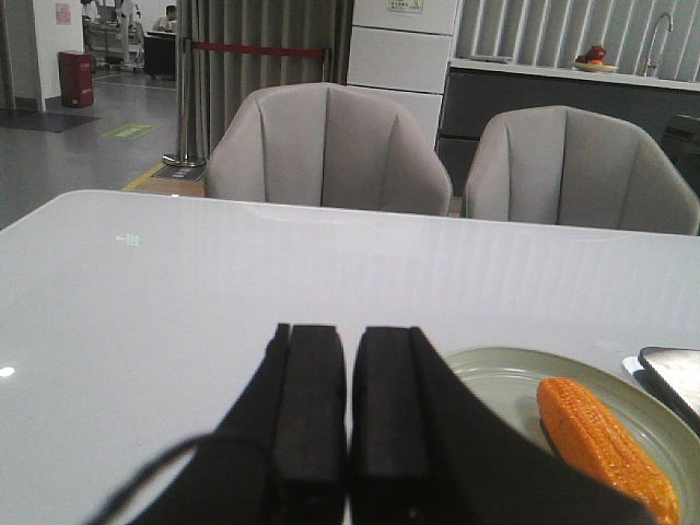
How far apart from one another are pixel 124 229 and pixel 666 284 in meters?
0.720

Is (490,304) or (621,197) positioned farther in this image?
(621,197)

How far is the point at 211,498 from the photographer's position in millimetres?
64

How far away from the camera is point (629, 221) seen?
3.784 ft

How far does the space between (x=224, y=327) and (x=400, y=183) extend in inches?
26.42

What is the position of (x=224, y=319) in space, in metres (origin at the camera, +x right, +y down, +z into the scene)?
(-0.124, 0.080, 0.526)

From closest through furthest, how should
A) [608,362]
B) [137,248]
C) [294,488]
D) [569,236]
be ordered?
1. [294,488]
2. [608,362]
3. [137,248]
4. [569,236]

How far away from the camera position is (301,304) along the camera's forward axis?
0.569m

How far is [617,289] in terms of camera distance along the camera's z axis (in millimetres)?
679

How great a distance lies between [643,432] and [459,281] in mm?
288

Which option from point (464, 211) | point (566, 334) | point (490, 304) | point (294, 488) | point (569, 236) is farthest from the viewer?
point (464, 211)

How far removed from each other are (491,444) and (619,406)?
40.8cm

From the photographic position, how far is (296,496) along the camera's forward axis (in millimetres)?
72

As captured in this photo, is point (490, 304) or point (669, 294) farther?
point (669, 294)

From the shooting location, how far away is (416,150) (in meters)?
1.107

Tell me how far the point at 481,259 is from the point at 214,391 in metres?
0.433

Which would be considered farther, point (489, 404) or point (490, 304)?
point (490, 304)

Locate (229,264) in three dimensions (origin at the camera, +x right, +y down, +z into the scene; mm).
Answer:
(-148, 32, 651)

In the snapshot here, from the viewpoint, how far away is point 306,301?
578mm

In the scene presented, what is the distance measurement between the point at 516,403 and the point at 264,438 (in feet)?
1.269

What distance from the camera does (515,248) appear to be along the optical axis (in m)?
0.788

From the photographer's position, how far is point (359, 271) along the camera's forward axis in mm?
660

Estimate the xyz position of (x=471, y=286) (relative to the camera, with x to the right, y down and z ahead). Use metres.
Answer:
(0.147, 0.058, 0.650)
